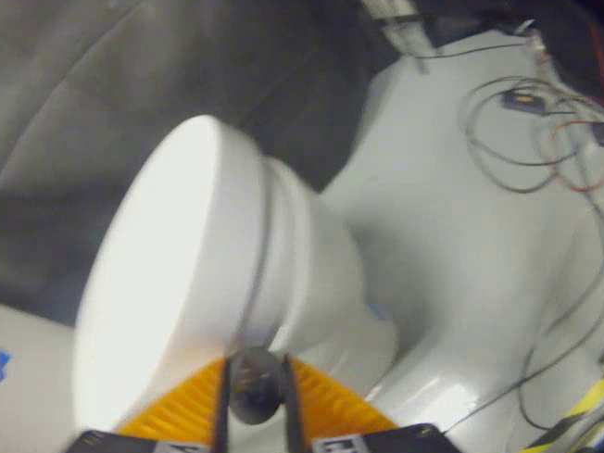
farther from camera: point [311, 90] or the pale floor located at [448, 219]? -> Point [311, 90].
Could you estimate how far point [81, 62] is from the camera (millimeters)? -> 405 millimeters.
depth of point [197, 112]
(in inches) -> 23.4 inches.
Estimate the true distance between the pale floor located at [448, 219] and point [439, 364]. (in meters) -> 0.306 meters.
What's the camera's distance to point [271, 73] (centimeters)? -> 61.8 centimeters.
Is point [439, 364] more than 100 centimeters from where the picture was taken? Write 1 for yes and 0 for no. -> 0
